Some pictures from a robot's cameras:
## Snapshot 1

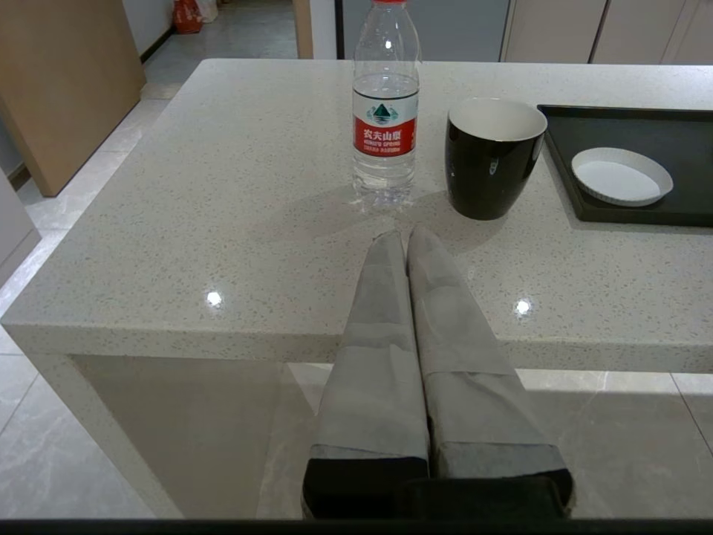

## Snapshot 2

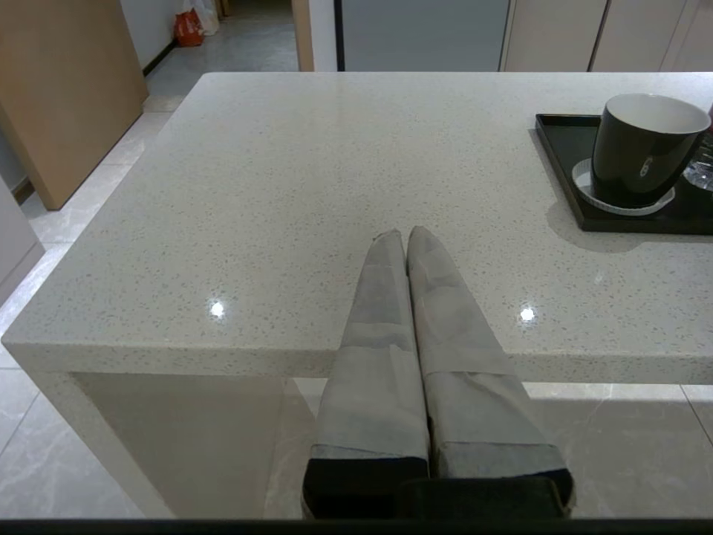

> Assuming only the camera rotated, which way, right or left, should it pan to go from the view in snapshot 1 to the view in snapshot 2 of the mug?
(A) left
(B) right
(A)
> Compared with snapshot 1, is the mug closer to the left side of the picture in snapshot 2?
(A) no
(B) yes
(A)
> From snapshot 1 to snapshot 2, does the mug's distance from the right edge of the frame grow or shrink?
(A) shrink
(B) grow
(A)
